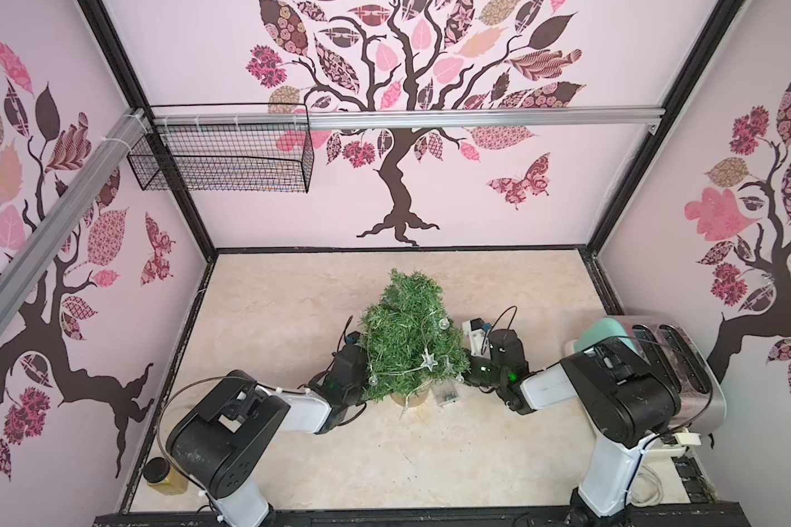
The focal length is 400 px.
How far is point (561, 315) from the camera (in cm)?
108.7
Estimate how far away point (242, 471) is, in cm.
48.4
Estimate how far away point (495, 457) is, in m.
0.849
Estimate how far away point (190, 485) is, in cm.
81.7
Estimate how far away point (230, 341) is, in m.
1.048
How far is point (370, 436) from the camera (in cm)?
88.1
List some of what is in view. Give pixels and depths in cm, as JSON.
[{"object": "black wire basket", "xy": [279, 158], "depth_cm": 82.9}]
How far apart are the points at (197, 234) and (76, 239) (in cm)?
45.2
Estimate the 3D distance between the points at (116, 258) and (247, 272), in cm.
38.1
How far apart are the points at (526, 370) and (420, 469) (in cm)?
29.8
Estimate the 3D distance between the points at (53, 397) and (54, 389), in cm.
1.2
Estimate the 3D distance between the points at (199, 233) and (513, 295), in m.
0.924
